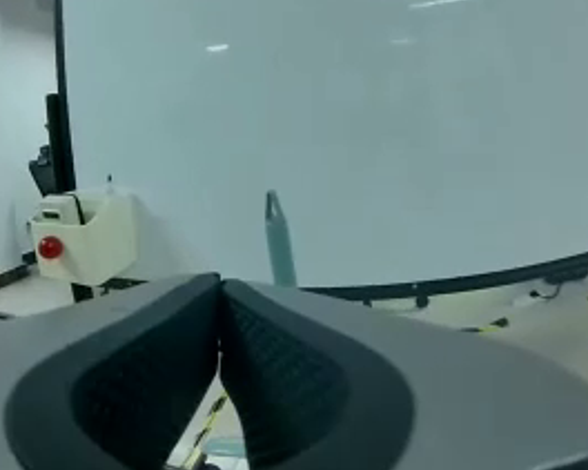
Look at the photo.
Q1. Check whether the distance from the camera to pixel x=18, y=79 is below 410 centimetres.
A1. Yep

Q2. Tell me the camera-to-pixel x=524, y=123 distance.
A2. Roughly 34.4 centimetres.

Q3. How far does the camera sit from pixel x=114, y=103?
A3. The camera is 40.3 centimetres from pixel x=114, y=103.

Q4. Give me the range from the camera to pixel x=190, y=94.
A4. Its depth is about 38.4 centimetres.

